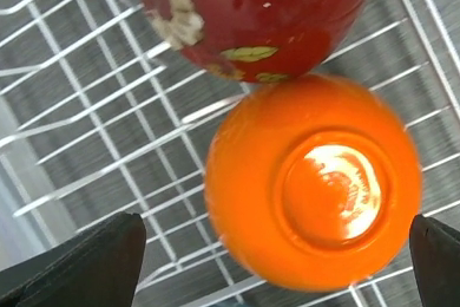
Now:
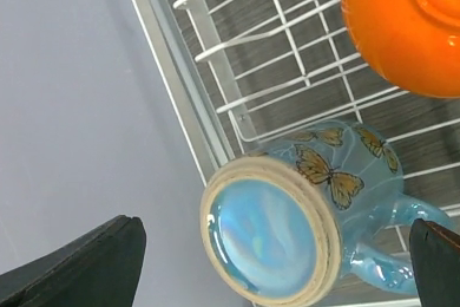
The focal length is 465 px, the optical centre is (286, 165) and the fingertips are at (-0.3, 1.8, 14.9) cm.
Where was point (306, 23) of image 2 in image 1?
[170, 209]
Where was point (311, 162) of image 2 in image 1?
out of view
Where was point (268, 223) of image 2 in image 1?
out of view
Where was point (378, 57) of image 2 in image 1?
[253, 261]
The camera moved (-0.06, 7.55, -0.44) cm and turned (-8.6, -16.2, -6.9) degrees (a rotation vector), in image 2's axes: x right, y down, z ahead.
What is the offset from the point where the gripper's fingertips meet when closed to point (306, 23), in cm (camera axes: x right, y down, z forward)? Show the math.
In image 1: (170, 209)
Lens distortion: small
Corrected for the turn = (170, 209) rotated by (8.6, 16.2, 6.9) degrees = (304, 132)
Disparity in y = 132 − 23 = 109 px
Pixels from centre = 132 − 165 = -33 px
Depth = (focal length × move down − pixels from centre × move ahead) ÷ disparity = (465 × 7.55 − (-33) × (-0.44)) ÷ 109 = (3510.75 − 14.52) ÷ 109 = 3496.23 ÷ 109 = 32.1 cm
Right of the camera = (x − centre x) × depth ÷ focal length = (306 − 286) × 32.1 ÷ 465 = 1.4 cm
Down from the camera = (y − centre y) × depth ÷ focal length = (23 − 165) × 32.1 ÷ 465 = -9.8 cm
From the fingertips = (right, down, depth) − fingertips = (1.4, -9.8, 32.1) − (-0.3, 1.8, 14.9) = (1.7, -11.6, 17.2) cm
Would the fingertips close on that exact spot? no
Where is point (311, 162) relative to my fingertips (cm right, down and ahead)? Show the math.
In image 1: out of view, so can't triangulate
Depth ≈ 23.2 cm
Right of the camera = (x − centre x) × depth ÷ focal length = (311 − 286) × 23.2 ÷ 465 = 1.2 cm
Down from the camera = (y − centre y) × depth ÷ focal length = (162 − 165) × 23.2 ÷ 465 = -0.1 cm
From the fingertips = (right, down, depth) − fingertips = (1.2, -0.1, 23.2) − (-0.3, 1.8, 14.9) = (1.5, -1.9, 8.3) cm
Would the fingertips close on that exact spot? no
